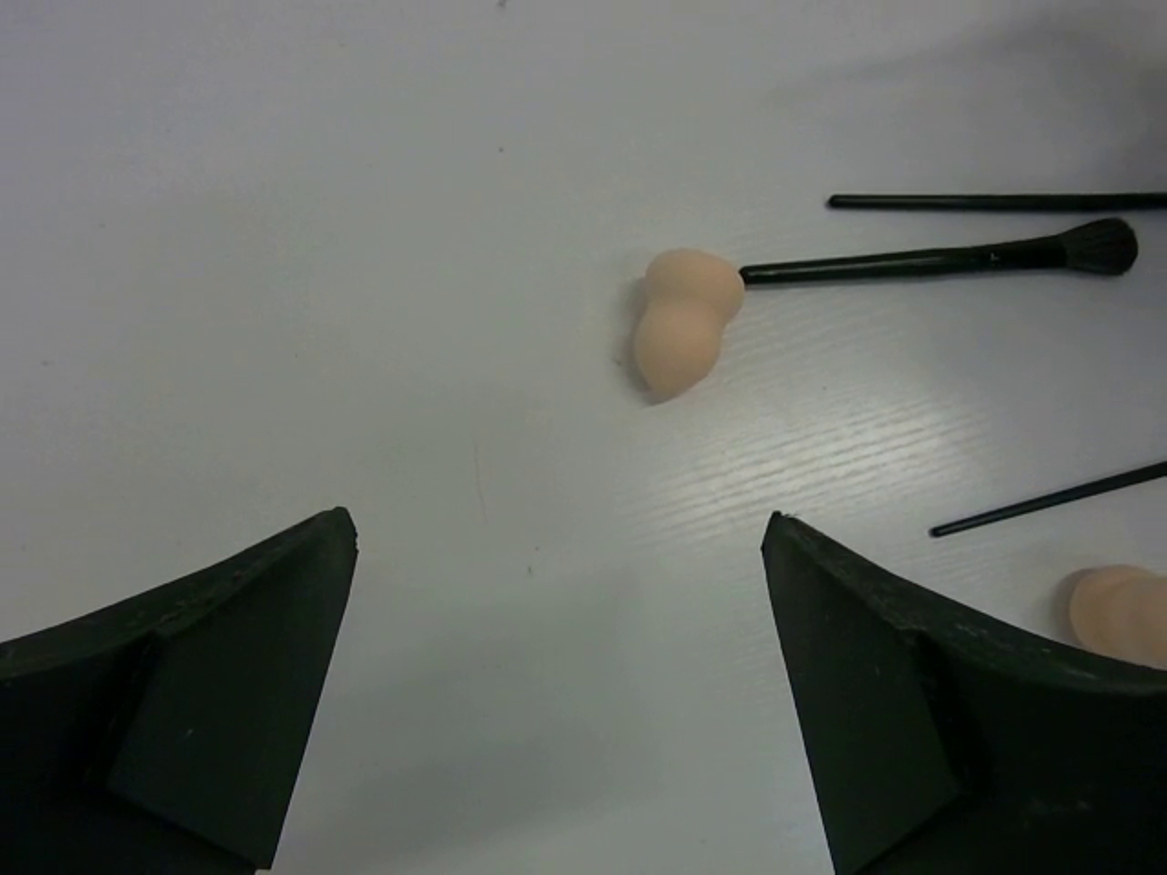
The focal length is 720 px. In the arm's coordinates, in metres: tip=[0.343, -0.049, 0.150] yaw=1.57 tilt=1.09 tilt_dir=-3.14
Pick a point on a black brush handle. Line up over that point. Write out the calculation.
Black brush handle: pixel (1133, 199)
Spot straight below the gripper: (574, 562)
Offset right in the image ~ 0.246 m
Offset up in the image ~ 0.154 m
Image right, in the arm's axes = (cos(yaw), sin(yaw)) = (cos(1.57), sin(1.57)) = (0.001, 1.000)
Image up, in the arm's axes = (-sin(yaw), cos(yaw)) = (-1.000, 0.001)
Move = offset right * image right + offset up * image up = 0.246 * (0.001, 1.000) + 0.154 * (-1.000, 0.001) = (-0.154, 0.246) m
Target = tip + move = (0.343, -0.049) + (-0.154, 0.246) = (0.189, 0.197) m
Distance to move = sqrt((-0.154)**2 + 0.246**2) = 0.290 m
Lined up before moving (within 0.02 m)? 0.290 >= 0.02, so no
